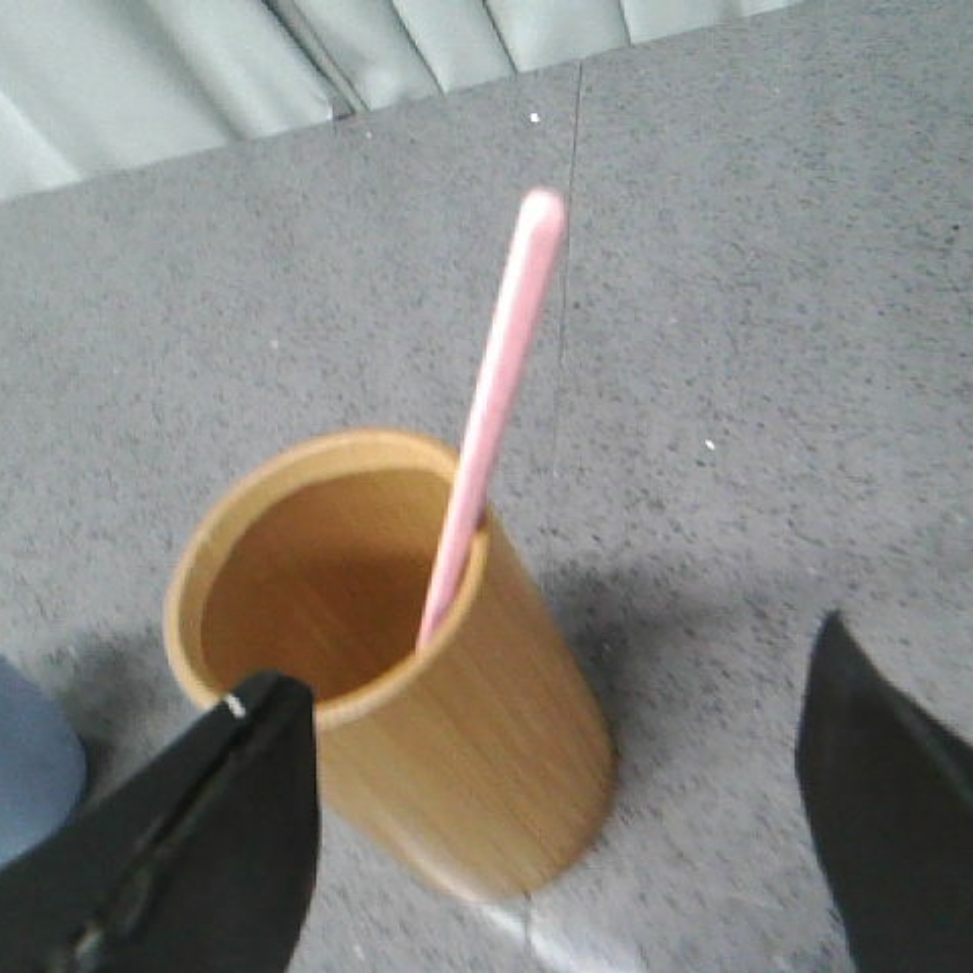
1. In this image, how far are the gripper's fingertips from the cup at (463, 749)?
127 millimetres
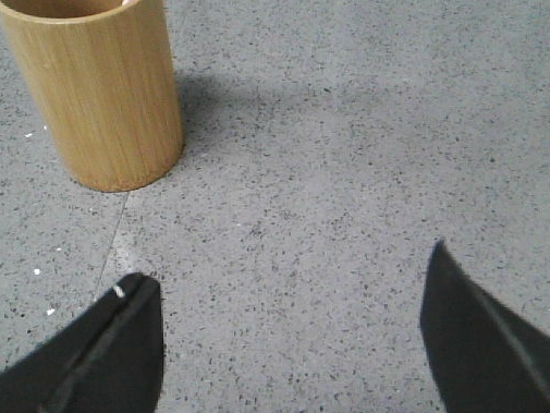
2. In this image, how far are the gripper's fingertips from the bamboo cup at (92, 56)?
187 millimetres
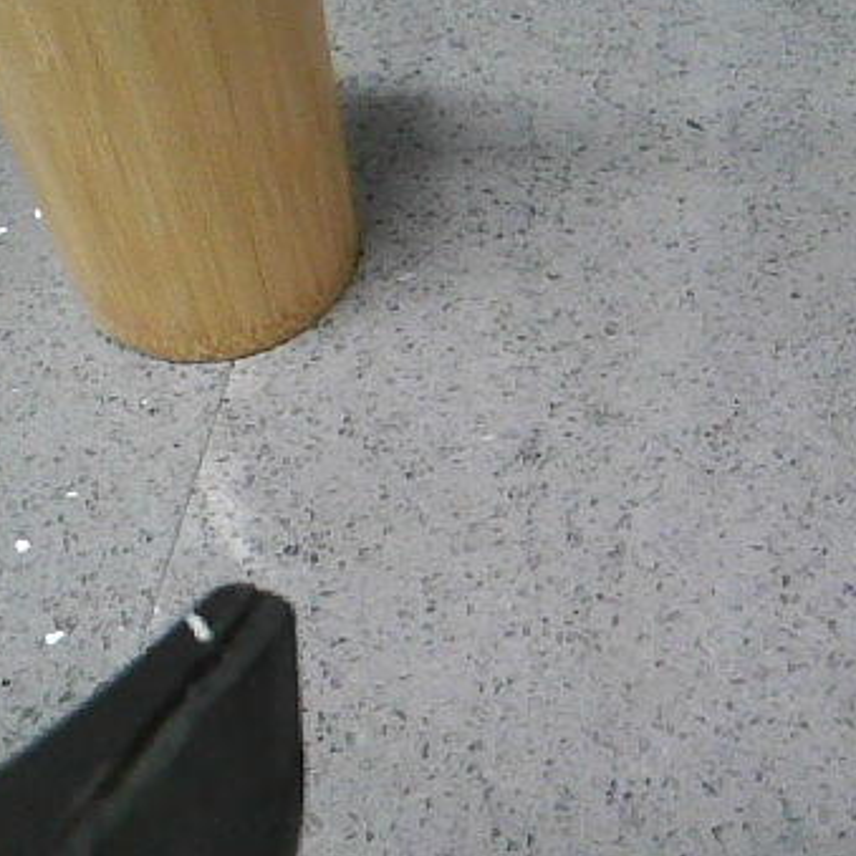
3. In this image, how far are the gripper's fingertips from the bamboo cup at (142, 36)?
187 millimetres
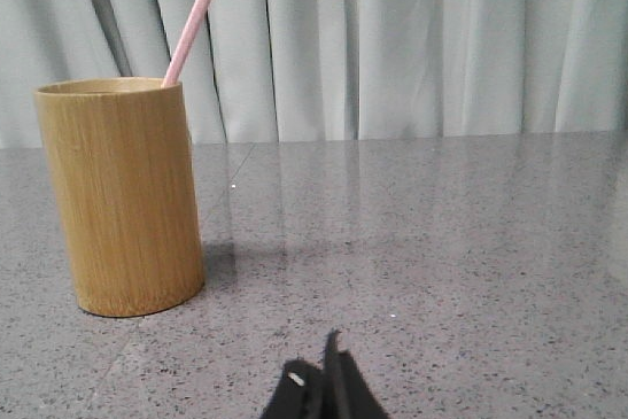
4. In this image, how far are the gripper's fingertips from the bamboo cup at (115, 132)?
229 millimetres
